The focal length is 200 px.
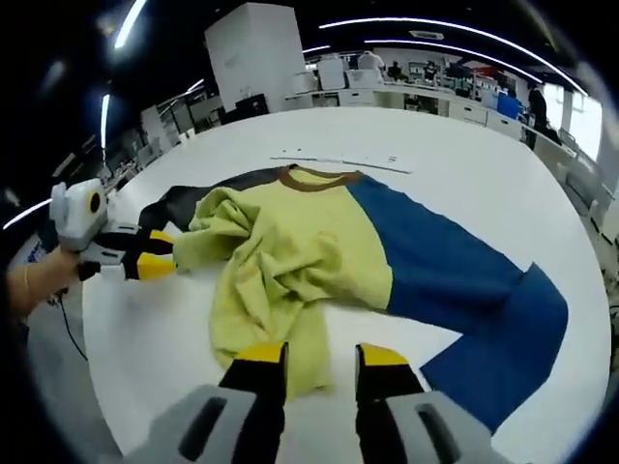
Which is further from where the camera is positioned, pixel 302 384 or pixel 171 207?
pixel 171 207

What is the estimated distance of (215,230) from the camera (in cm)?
18.8

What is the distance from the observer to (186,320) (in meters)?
0.167

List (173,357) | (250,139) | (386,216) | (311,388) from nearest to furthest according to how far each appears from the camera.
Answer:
(311,388), (173,357), (386,216), (250,139)

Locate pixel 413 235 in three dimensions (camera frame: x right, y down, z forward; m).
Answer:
(0.096, -0.014, 0.191)

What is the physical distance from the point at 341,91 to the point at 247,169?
1981 mm

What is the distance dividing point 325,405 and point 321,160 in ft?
1.191

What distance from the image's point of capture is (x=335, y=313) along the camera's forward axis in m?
0.154

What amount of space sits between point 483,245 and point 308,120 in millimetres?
695

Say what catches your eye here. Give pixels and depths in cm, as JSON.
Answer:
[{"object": "garment", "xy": [319, 251], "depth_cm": 15.8}, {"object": "blue sleeve", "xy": [464, 290], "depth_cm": 13.1}, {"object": "brown collar", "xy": [317, 177], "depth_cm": 29.9}, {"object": "white bench", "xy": [464, 184], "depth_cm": 24.8}]

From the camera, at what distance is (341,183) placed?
0.274 meters

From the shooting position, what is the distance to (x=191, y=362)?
13.6 cm

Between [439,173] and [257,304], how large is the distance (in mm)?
322

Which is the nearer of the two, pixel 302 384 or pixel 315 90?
pixel 302 384

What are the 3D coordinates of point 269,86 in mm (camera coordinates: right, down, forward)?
(-612, -2030, 1872)

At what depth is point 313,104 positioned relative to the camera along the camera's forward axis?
97.06 inches

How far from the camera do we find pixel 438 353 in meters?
0.116

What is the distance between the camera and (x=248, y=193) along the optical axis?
30.3cm
